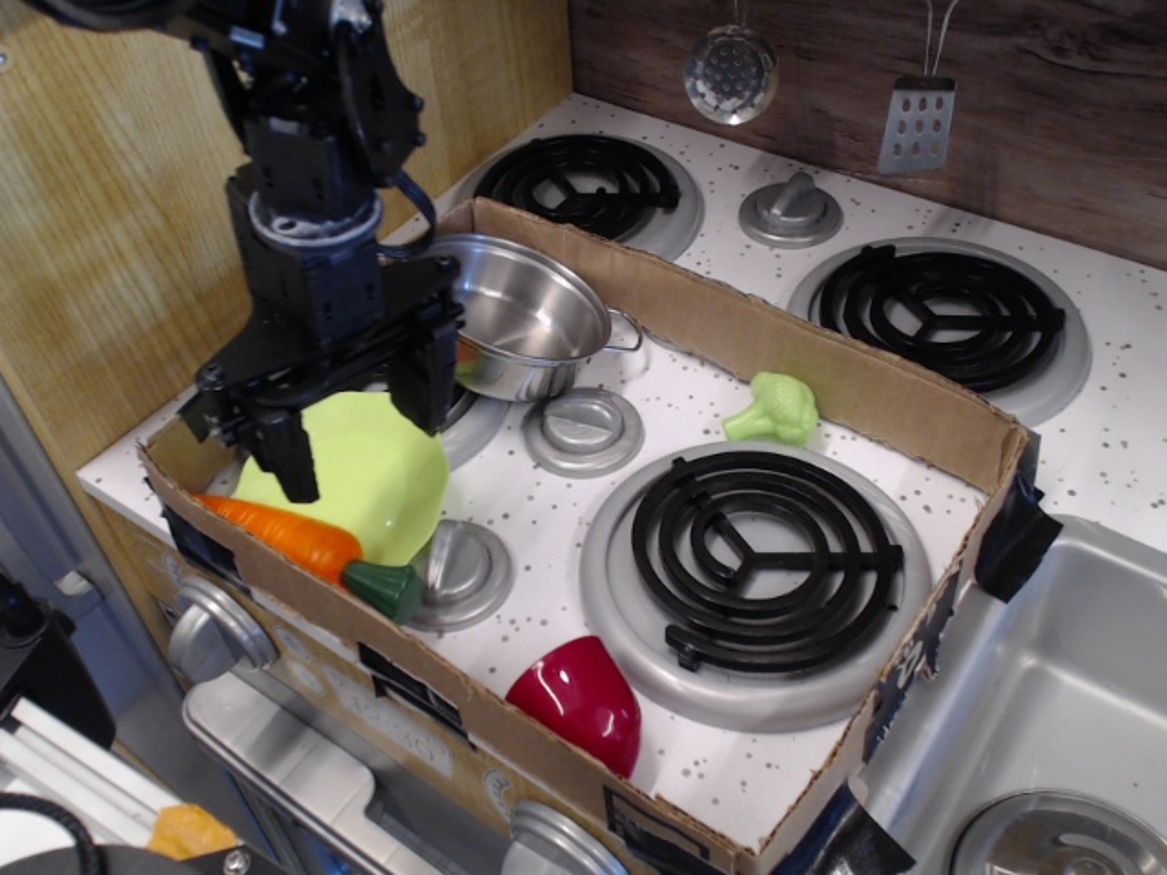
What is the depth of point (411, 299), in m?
0.38
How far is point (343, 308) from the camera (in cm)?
36.0
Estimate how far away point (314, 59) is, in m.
0.29
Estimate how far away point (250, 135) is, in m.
0.32
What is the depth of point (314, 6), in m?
0.28
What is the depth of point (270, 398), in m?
0.37
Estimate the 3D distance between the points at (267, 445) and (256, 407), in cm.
1.4
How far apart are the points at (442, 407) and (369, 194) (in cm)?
10.1
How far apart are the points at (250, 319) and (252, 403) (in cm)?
3.0
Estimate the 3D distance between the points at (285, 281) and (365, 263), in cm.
2.6
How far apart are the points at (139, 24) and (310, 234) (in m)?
0.11
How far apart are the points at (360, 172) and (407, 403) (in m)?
0.12
